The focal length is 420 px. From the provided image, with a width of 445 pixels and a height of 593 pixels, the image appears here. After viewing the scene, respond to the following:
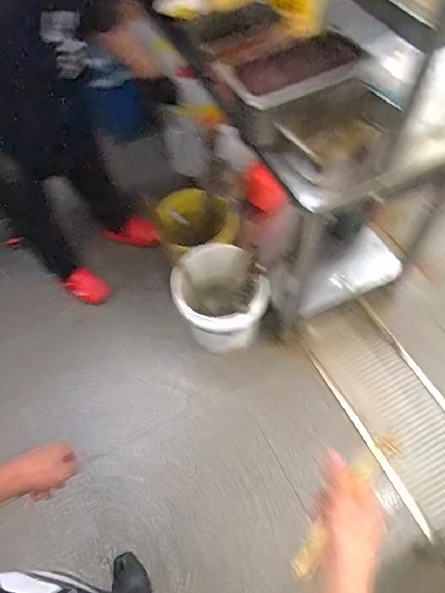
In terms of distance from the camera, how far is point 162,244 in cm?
172.5

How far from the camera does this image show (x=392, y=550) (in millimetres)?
1242

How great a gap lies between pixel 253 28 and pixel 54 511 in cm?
143.8

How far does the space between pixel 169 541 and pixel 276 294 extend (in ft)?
2.71

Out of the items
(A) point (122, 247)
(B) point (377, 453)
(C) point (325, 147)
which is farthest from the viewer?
(A) point (122, 247)

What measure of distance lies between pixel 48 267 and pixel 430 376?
1.51m

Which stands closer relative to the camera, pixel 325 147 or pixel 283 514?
pixel 325 147

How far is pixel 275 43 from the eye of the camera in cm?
103.0

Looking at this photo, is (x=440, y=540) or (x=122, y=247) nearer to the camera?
(x=440, y=540)

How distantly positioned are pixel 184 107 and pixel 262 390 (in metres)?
1.07

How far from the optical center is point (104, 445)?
1384 mm

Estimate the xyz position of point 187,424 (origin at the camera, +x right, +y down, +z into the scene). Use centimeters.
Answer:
(-12.0, 43.4, 144.3)

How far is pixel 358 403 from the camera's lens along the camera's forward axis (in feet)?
4.75

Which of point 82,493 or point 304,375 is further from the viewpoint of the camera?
point 304,375

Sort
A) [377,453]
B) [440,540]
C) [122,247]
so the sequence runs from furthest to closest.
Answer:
[122,247]
[377,453]
[440,540]

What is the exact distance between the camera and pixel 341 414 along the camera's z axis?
1.44 m

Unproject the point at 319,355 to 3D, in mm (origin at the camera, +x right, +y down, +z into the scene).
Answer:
(337, 204, 1479)

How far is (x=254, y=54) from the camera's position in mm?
1025

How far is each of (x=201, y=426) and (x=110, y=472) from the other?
0.32 m

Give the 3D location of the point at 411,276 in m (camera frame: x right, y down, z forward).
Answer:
(0.717, -0.075, 1.613)

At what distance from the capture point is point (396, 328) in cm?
165.1

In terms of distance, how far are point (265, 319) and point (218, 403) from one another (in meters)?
0.33

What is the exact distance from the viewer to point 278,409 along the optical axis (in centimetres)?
146.5
